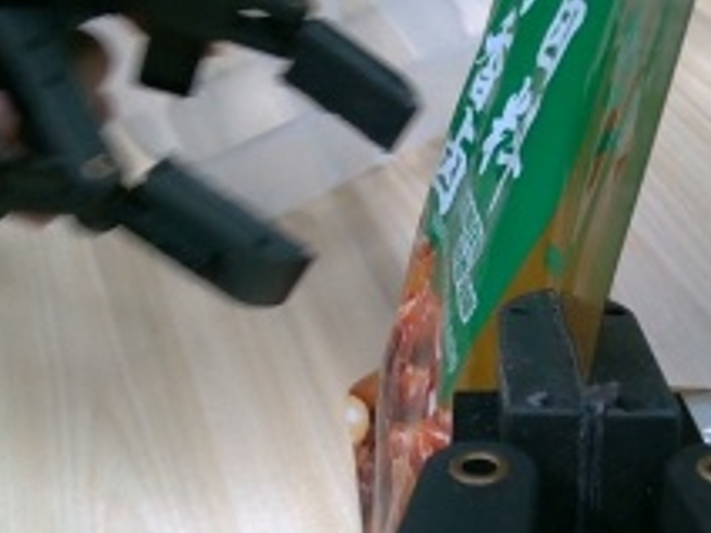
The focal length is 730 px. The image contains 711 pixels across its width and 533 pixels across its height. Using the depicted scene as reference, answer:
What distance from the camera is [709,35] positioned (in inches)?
13.75

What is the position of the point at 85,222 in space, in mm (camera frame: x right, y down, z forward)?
(-59, -9, 175)

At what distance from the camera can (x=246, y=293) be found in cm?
17.9

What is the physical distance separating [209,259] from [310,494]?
0.373ft

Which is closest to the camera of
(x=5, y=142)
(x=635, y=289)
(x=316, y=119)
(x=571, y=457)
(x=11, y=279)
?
(x=571, y=457)

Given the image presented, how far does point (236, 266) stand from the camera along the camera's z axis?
0.174 m

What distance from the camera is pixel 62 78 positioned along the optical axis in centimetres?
17.6

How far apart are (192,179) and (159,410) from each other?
146 millimetres

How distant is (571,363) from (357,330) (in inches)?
8.40

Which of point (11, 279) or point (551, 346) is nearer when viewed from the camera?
point (551, 346)

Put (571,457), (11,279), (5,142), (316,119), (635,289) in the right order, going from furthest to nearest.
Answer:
1. (11,279)
2. (316,119)
3. (635,289)
4. (5,142)
5. (571,457)

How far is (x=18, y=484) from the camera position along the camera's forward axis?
29.1cm

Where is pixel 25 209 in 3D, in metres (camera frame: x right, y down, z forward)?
(-0.070, -0.012, 0.173)

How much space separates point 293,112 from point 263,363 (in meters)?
0.148

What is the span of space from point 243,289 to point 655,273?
17.1 cm

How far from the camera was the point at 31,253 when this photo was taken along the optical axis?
1.211 ft

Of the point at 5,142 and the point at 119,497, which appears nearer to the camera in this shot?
the point at 5,142

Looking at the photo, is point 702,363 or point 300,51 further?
point 702,363

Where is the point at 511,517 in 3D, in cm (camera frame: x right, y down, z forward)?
(1.3, 2.2, 6.0)

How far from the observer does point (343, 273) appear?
31.3 cm

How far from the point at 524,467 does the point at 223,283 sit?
0.122 metres

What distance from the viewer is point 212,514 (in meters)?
0.261

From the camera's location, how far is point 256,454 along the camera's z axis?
27.1 cm
